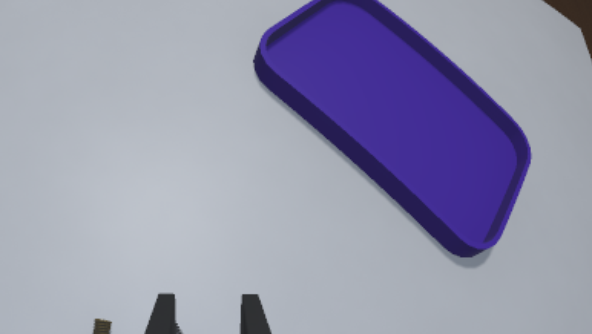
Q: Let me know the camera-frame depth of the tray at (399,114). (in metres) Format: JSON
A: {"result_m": 0.291}
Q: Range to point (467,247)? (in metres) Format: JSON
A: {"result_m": 0.247}
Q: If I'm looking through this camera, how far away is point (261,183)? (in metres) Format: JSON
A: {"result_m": 0.235}
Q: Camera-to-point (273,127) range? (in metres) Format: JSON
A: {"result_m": 0.255}
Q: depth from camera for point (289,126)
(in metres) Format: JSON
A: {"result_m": 0.259}
